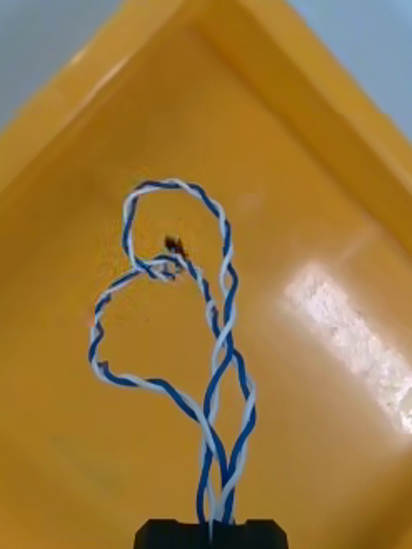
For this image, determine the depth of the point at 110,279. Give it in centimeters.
34.1 cm
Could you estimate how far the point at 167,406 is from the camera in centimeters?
36.0 cm
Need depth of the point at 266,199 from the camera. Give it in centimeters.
34.9 cm
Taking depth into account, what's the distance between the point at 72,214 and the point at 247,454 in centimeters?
16.4 cm
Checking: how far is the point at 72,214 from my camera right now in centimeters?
33.1 cm
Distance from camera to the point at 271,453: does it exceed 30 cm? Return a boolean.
True
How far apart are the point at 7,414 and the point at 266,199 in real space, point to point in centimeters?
17.4 cm
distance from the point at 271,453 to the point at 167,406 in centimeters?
6.6 cm
